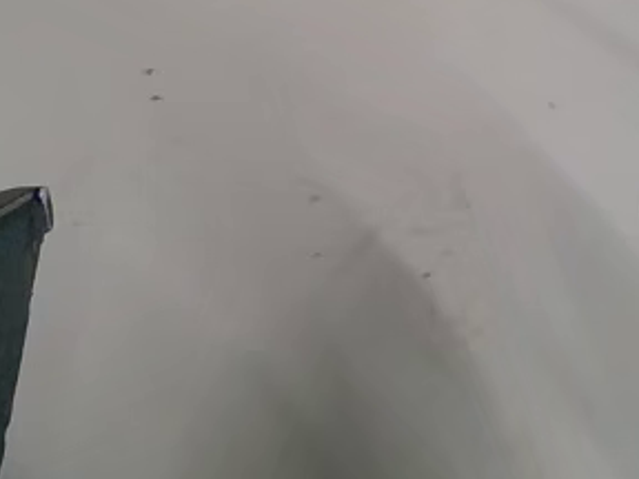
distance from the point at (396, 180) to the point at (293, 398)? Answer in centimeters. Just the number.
5.2
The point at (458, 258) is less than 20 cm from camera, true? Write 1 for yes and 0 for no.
1
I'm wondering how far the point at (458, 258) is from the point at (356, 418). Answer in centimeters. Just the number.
3.8
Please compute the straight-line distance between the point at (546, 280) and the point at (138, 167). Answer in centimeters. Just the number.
7.5
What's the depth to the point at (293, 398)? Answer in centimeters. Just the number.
12.8
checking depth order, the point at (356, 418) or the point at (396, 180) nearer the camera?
point at (356, 418)
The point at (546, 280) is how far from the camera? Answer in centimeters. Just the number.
15.2
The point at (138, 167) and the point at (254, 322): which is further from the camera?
point at (138, 167)
